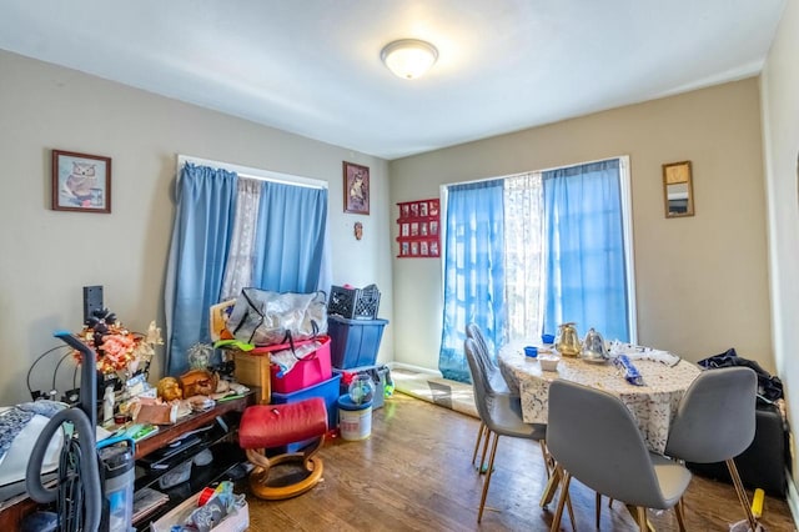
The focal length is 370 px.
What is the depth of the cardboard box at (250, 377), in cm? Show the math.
Endpoints: (257, 352), (257, 404)
Actual span ≈ 33.7 cm
Span in the image = 404 − 352 = 52 px
Depth = focal length × actual span ÷ span in the image = 370 × 33.7 ÷ 52 = 239.8 cm
